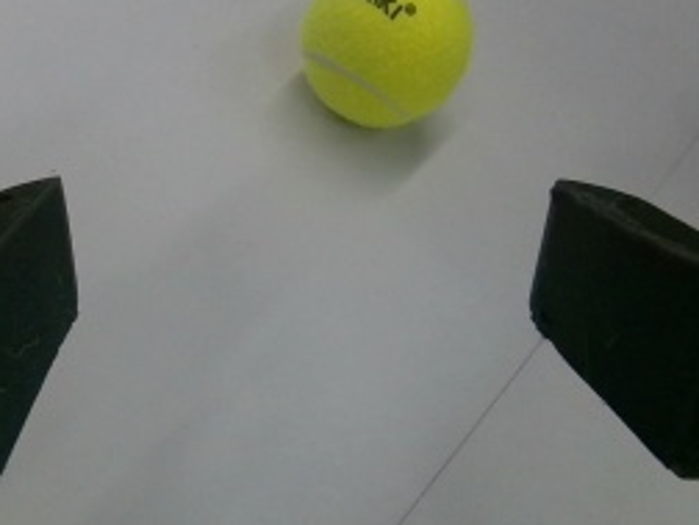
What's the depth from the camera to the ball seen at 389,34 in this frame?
Roughly 0.218 meters from the viewpoint.
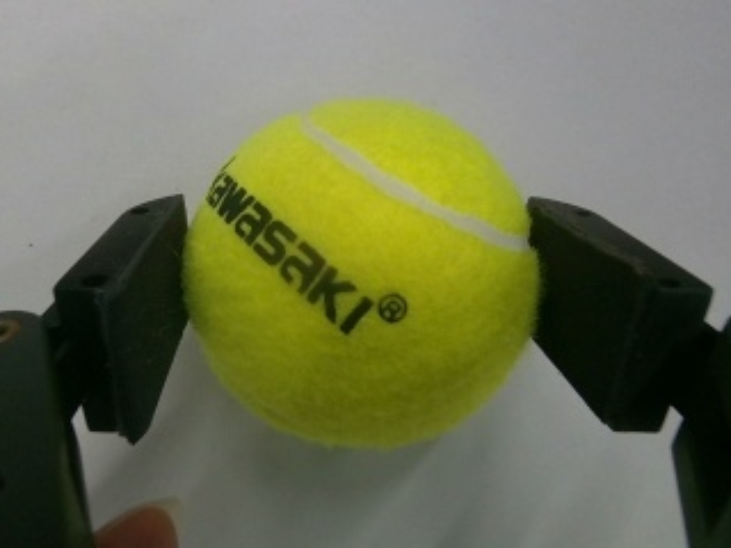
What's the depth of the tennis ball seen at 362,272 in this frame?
Roughly 0.080 meters from the viewpoint.
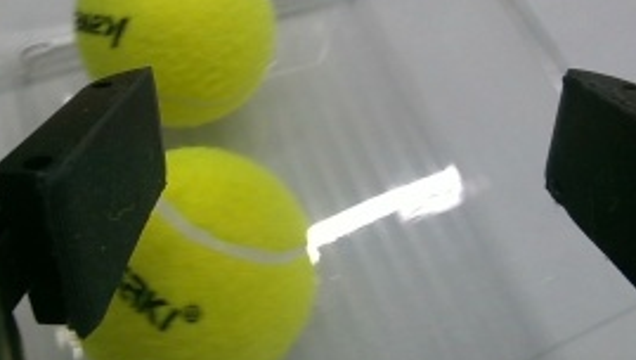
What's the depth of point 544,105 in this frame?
Roughly 0.235 meters from the viewpoint.
